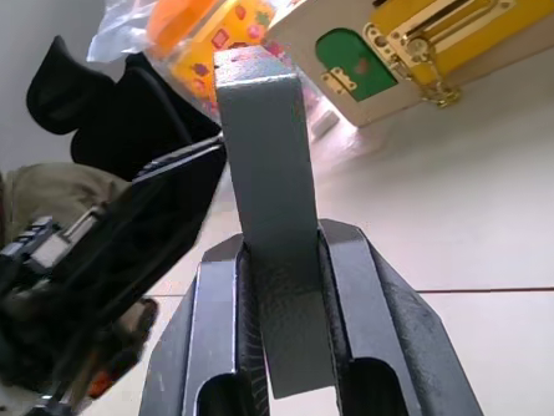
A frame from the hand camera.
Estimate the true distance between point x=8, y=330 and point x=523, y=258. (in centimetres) 22.7 cm.
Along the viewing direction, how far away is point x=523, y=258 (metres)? 0.242 m.
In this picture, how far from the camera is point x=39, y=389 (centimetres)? 16.8 cm.
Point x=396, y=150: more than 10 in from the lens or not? Yes.
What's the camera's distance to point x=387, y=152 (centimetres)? 38.5 cm.
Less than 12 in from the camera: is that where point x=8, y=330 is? Yes.
